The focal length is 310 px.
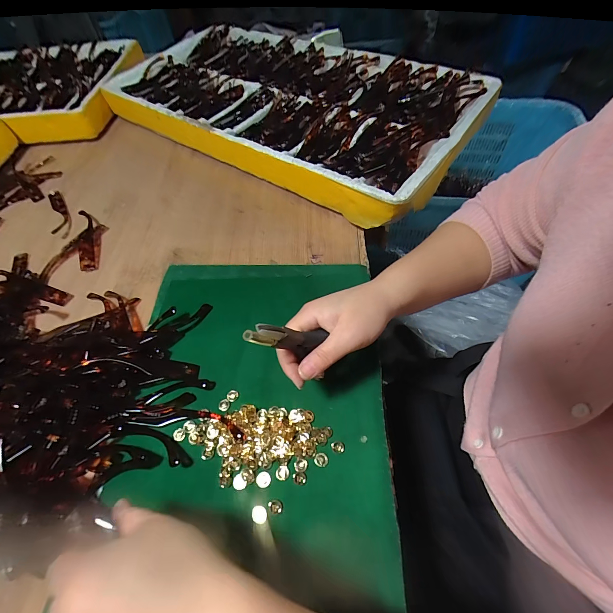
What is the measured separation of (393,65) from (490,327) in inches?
26.25

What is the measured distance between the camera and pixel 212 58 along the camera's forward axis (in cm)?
74.3

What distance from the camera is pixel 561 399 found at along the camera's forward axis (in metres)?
0.21

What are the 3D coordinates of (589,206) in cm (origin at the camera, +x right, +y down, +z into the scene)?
(19.1, -6.7, 20.7)

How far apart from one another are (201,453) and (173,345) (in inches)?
5.30

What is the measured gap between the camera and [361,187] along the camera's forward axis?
0.41 m

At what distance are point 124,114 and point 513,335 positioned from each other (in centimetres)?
81.0

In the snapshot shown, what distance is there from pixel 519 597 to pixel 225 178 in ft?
2.21

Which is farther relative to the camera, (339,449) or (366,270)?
(366,270)

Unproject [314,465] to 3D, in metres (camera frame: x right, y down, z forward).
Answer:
(0.007, 0.151, 0.289)

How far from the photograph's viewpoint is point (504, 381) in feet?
0.82

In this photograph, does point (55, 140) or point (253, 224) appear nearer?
point (253, 224)

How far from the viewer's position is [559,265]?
22.5 centimetres

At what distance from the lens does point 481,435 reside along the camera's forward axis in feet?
1.01

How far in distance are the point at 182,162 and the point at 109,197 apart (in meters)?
0.14

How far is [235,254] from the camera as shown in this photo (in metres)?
0.45

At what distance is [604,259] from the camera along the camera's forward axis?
192mm

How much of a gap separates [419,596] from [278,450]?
22.9cm

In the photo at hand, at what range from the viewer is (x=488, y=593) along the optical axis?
31.5cm

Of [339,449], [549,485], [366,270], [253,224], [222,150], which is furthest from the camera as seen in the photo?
[222,150]

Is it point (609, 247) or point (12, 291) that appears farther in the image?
point (12, 291)

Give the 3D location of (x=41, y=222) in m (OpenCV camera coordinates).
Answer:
(-0.458, -0.145, 0.531)

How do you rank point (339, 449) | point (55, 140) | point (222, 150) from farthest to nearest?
1. point (55, 140)
2. point (222, 150)
3. point (339, 449)
